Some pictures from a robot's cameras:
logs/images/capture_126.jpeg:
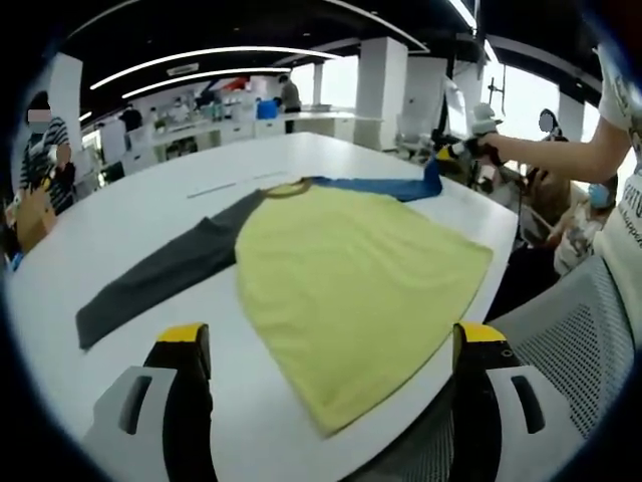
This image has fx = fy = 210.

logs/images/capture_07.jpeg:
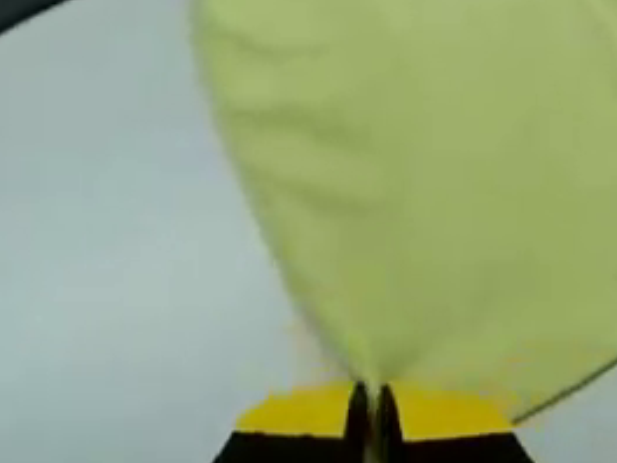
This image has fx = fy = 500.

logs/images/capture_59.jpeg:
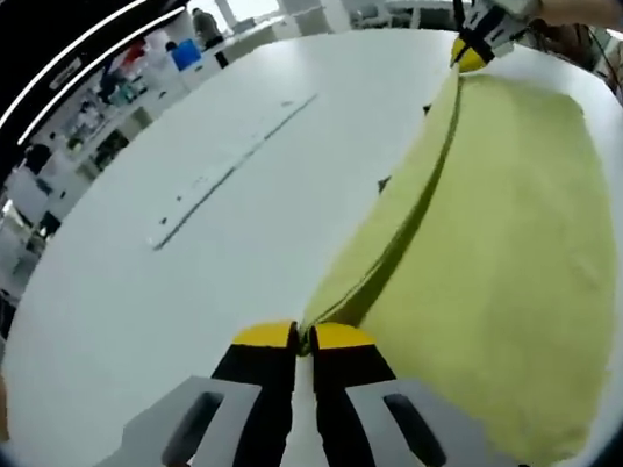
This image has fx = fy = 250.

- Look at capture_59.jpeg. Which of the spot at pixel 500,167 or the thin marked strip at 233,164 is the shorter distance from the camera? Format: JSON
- {"estimate": "spot at pixel 500,167"}
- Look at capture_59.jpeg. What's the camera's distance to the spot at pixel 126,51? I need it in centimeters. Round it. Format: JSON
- {"estimate_cm": 335}
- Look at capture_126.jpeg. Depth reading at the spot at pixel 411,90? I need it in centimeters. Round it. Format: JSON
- {"estimate_cm": 356}
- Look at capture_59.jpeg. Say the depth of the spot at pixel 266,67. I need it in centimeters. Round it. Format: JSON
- {"estimate_cm": 50}
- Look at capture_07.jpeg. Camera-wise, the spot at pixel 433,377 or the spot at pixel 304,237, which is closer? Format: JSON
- {"estimate": "spot at pixel 433,377"}
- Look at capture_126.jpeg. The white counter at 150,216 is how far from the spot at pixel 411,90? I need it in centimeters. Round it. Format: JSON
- {"estimate_cm": 497}
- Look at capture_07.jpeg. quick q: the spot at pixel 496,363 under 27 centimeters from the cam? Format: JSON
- {"estimate": true}
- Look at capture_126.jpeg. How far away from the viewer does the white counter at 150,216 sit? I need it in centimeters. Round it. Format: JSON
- {"estimate_cm": 36}
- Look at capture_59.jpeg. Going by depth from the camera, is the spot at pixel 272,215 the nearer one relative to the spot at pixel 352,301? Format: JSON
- {"estimate": false}
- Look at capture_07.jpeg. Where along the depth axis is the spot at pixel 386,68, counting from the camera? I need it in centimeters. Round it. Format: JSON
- {"estimate_cm": 18}
